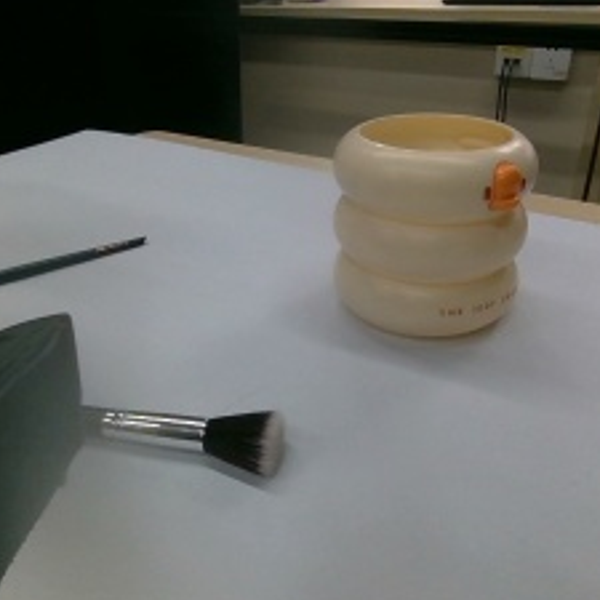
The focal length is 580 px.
Question: I need the width of the cup at pixel [428, 228].
Answer: Approx. 9.7 centimeters

Question: Which lies at the greater depth: the pencil at pixel [30, 268] or the small orange knob at pixel [505, 185]?
Answer: The pencil

